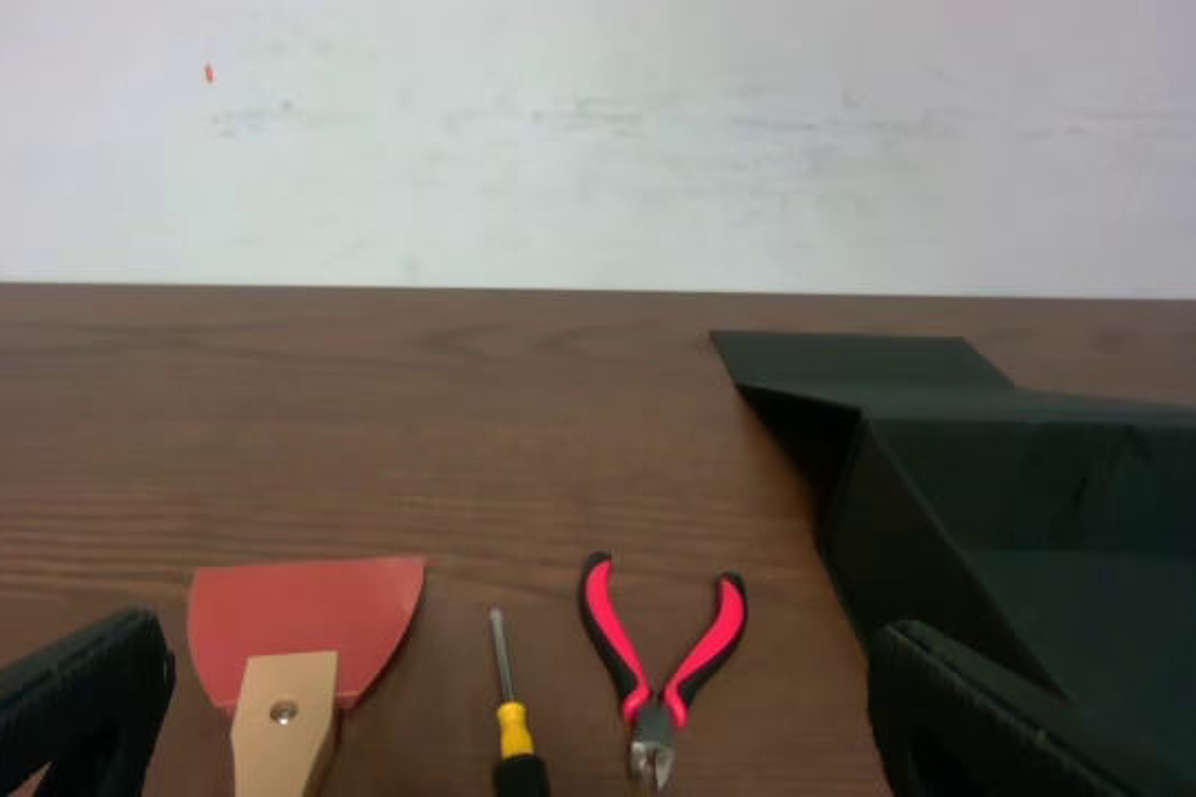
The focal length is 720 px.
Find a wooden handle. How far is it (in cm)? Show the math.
Pixel: (284, 718)
Edge pixels: (233, 723), (333, 723)
Span in the image = 333 - 233 = 100 px
Real span ≈ 3.4 cm
Distance from the camera = focal length · real span / span in the image = 720 · 3.4 / 100 = 24.5 cm
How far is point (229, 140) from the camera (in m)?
0.60
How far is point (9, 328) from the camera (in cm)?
55.1
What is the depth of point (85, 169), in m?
0.61
